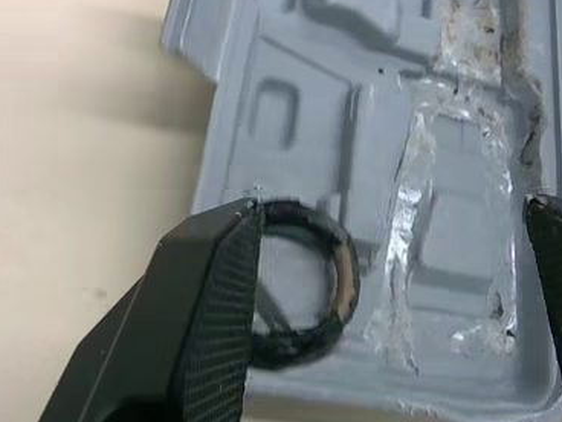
the spot at (235, 95) to the black tape roll at (341, 289) straight line: 2.5 in
estimated depth of the black tape roll at (341, 289): 6.7 in
the spot at (26, 149) depth value: 7.2 in
the spot at (145, 292) depth (from camera): 3.0 in
measured distance the spot at (124, 84) to the spot at (272, 272): 3.0 in
